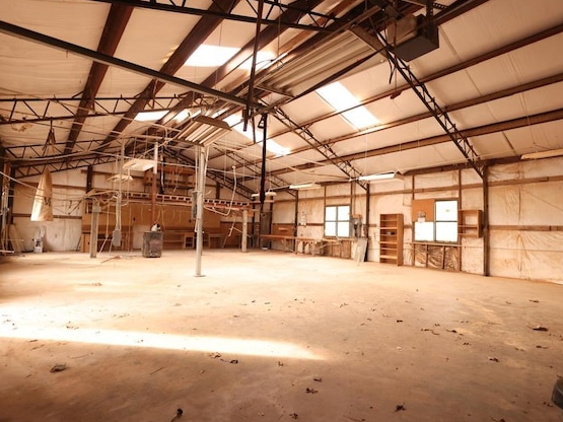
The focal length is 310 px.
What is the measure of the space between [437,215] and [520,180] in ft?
8.29

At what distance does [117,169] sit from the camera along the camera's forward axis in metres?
12.8

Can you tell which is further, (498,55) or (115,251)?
(115,251)

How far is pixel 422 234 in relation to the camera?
1060 centimetres

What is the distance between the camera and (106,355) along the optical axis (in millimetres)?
2859

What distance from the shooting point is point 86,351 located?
294 centimetres

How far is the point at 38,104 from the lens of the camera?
6.95 m

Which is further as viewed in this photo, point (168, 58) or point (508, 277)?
point (508, 277)

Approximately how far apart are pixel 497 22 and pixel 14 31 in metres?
6.51

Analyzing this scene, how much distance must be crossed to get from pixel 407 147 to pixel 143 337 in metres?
8.66

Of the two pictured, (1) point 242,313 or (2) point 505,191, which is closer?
(1) point 242,313

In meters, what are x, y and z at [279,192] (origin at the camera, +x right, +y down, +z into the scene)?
(-0.09, -1.04, 17.35)

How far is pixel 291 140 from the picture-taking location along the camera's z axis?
11.3 meters

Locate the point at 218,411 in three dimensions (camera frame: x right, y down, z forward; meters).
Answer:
(-0.40, 1.29, 2.03)

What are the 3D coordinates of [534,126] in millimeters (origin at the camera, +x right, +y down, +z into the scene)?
(5876, -1969, 7098)

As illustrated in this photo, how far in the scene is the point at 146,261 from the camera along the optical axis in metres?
10.1

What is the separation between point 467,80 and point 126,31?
21.0ft

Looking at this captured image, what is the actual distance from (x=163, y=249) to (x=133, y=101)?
9.35m

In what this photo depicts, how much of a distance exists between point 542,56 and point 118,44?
7040 mm

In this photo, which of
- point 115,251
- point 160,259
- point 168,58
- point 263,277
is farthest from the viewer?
point 115,251

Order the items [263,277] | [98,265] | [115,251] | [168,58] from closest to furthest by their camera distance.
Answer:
[168,58]
[263,277]
[98,265]
[115,251]

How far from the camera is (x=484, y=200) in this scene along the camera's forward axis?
907 centimetres

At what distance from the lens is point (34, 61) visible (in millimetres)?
4859
